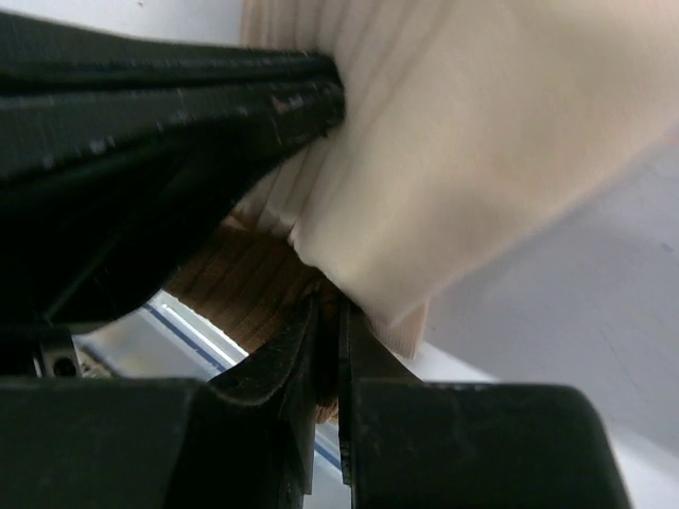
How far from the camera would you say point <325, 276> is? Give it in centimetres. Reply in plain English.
14.1cm from the camera.

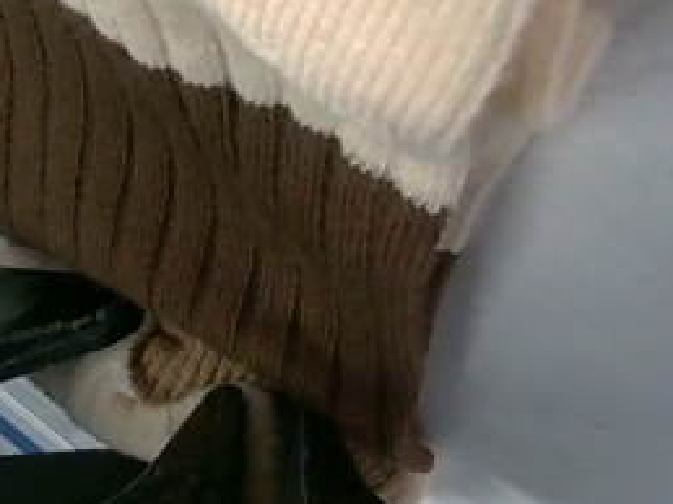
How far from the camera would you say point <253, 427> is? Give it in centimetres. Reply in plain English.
13.6cm from the camera.

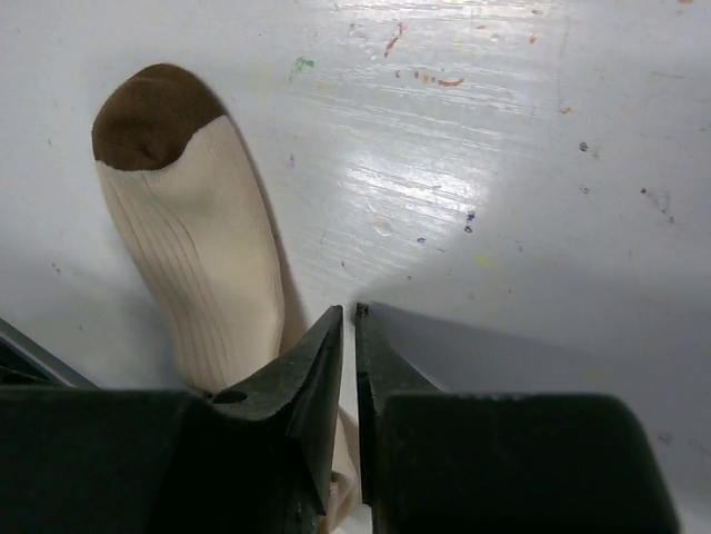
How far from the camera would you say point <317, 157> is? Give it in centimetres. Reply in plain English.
13.9cm from the camera.

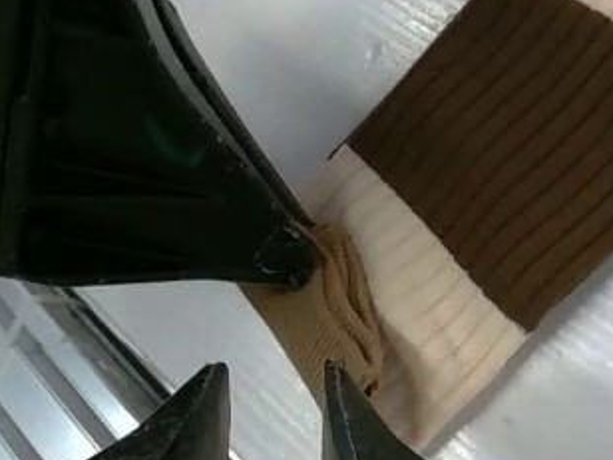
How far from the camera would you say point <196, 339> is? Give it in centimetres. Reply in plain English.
24.9cm from the camera.

